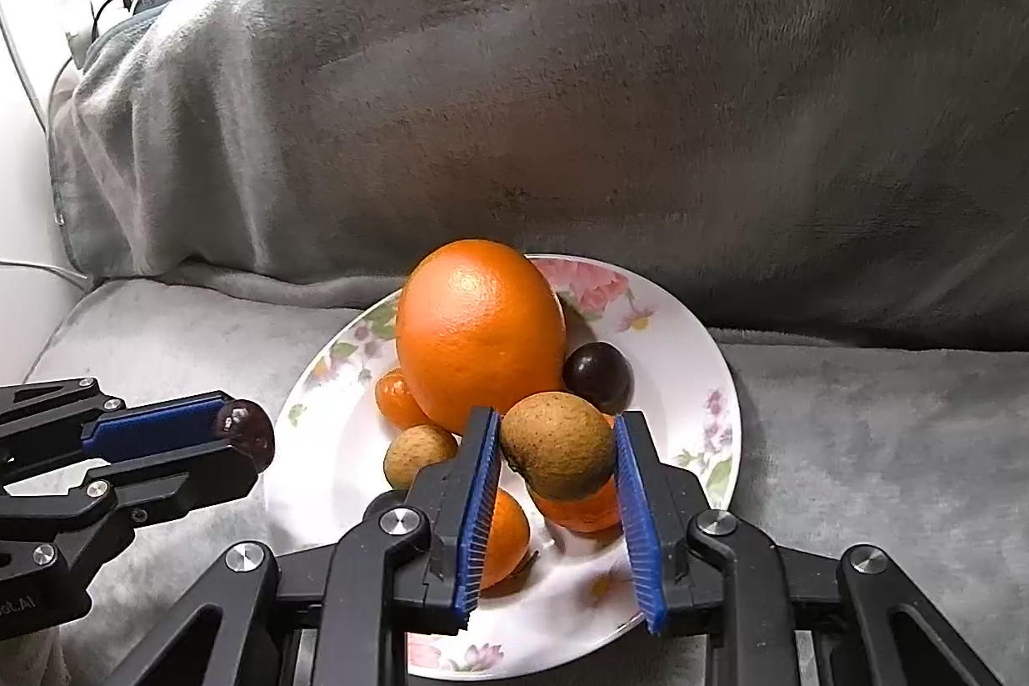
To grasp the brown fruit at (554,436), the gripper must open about 2.3 cm.
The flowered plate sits 13.1 cm from the camera.
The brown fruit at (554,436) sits 10.8 cm from the camera.
